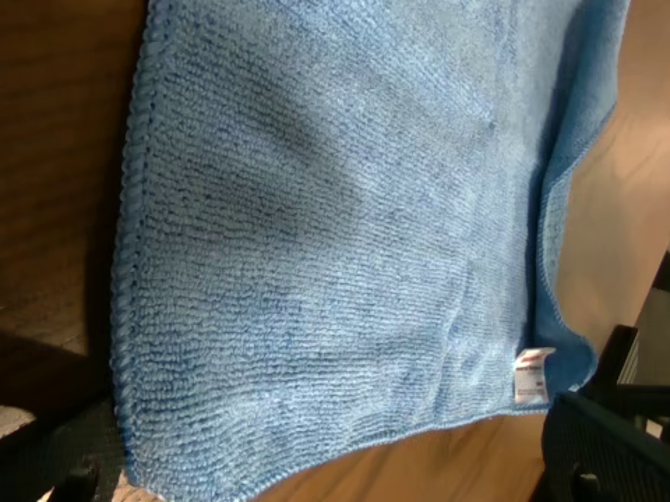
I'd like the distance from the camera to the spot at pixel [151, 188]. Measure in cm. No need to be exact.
10 cm

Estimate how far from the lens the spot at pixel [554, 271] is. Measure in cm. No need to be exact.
27 cm

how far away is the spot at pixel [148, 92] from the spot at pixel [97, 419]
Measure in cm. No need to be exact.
7 cm

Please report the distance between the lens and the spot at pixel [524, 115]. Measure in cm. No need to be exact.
23 cm

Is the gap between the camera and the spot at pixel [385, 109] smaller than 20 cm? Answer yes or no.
yes

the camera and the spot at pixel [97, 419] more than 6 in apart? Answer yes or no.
no

